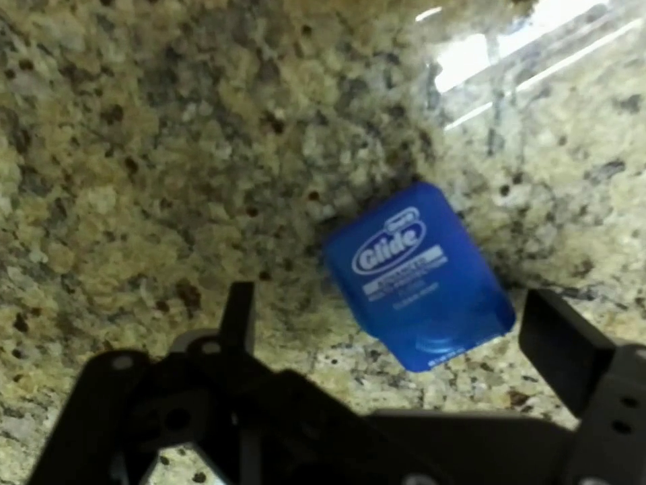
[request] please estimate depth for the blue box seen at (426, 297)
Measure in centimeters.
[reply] 14 centimeters.
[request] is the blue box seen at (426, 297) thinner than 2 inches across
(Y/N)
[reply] Y.
